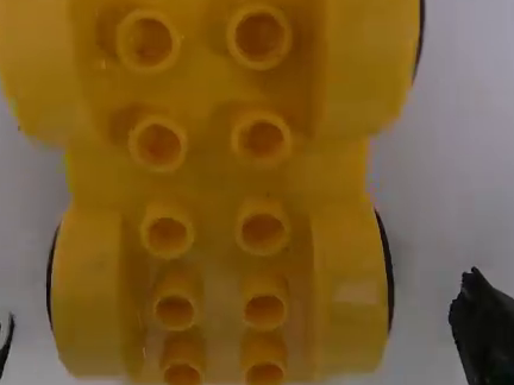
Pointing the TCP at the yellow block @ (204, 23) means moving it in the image up.
